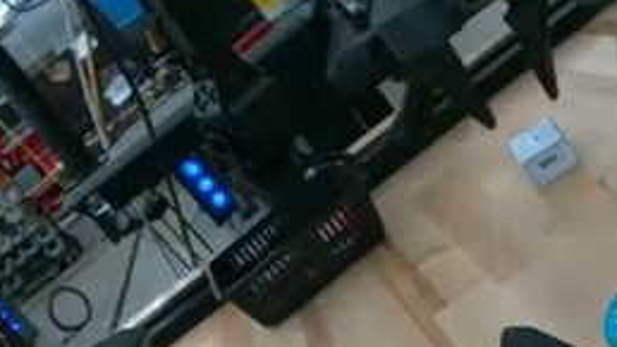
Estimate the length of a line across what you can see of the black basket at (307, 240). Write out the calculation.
Real size ≈ 13.5 cm
Edge pixels: (235, 300), (367, 192)
Size in pixels = sqrt((367 - 235)^2 + (300 - 192)^2) = 171 px
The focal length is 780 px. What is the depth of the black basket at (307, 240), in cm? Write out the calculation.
Distance from the camera = focal length * real size / size in pixels = 780 * 13.5 / 171 = 61.6 cm
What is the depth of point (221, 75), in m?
0.699
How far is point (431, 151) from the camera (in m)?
0.725
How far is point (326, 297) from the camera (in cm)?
62.2
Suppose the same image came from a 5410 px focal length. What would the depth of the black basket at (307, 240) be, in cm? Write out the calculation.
Distance from the camera = focal length * real size / size in pixels = 5410 * 13.5 / 171 = 427.1 cm
